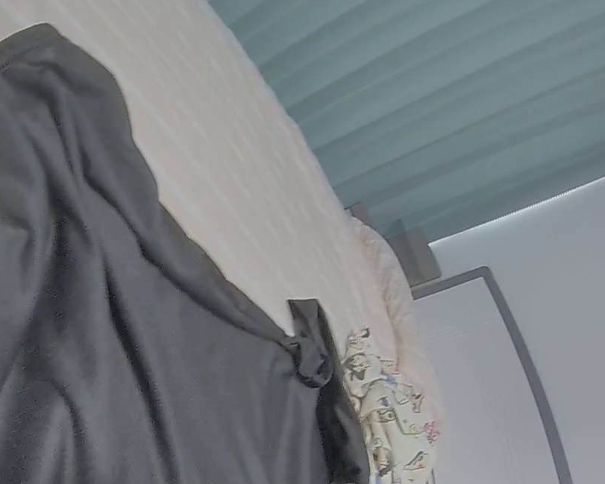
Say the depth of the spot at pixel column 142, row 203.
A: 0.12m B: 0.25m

B

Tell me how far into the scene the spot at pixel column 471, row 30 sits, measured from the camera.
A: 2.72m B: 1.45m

B

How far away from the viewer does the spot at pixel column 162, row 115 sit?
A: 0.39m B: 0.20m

A

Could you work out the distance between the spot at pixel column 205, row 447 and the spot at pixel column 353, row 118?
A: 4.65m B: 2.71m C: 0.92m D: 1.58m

D

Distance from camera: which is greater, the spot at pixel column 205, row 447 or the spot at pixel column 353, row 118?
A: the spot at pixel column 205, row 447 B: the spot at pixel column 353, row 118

B

